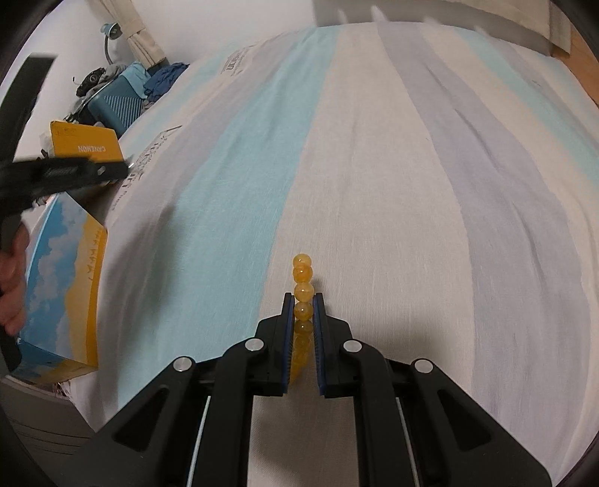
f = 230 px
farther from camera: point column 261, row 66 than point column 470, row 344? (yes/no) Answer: Yes
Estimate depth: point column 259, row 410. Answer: About 13.3 centimetres
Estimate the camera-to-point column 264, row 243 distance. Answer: About 20.1 centimetres
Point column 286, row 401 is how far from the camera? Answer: About 13.4 centimetres
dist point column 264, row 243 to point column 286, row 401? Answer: About 13.1 centimetres
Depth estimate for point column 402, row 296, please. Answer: About 15.2 centimetres
